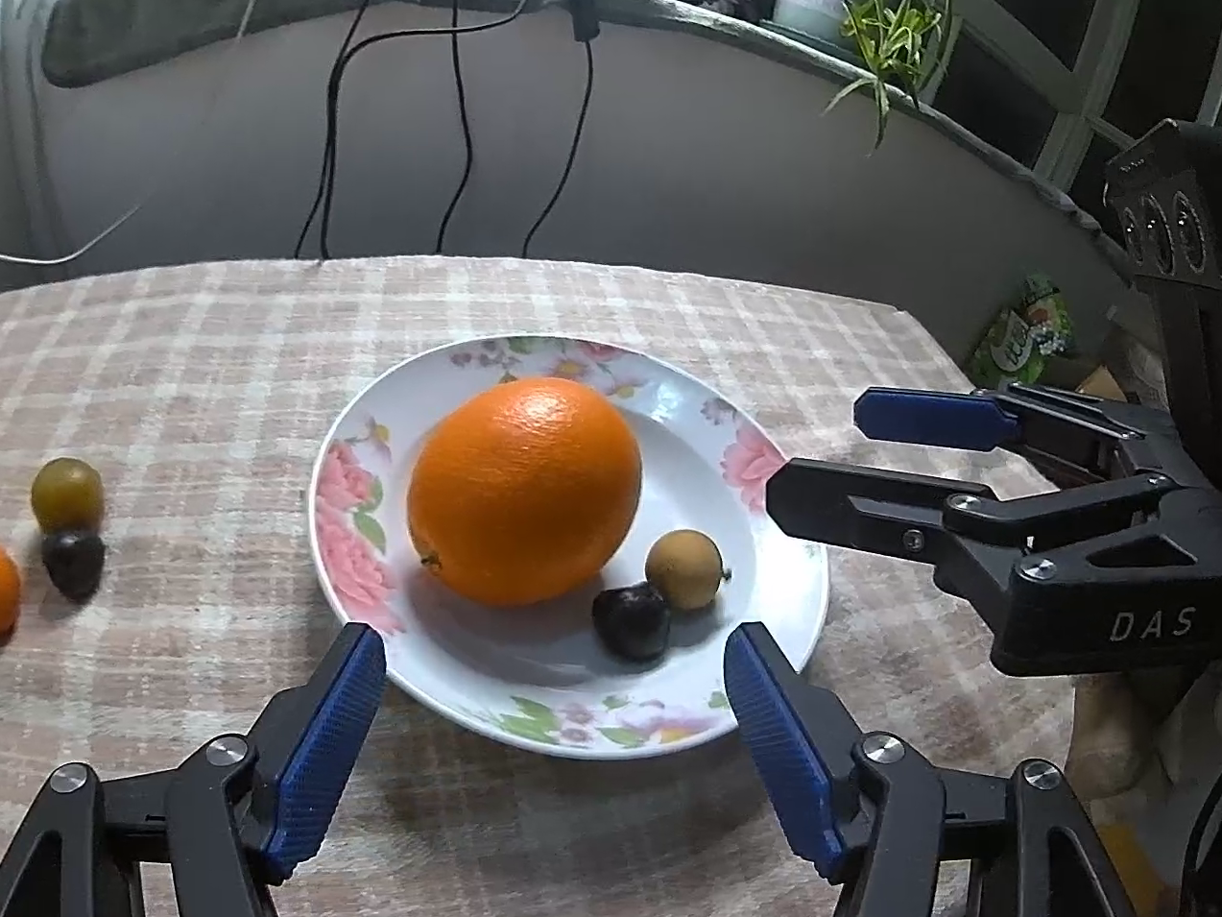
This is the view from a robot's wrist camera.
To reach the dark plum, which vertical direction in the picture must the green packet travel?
Down
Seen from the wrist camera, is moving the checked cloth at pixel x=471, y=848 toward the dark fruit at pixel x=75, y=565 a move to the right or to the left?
Left
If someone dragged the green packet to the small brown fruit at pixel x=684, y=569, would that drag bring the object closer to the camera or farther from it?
Closer
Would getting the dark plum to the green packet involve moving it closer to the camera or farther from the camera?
Farther
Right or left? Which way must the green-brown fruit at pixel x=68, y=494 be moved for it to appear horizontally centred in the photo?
Right
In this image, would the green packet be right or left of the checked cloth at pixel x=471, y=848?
Right
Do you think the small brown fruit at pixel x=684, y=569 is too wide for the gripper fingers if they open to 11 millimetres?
Yes
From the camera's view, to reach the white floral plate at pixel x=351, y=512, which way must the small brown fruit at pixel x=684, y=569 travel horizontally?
Left
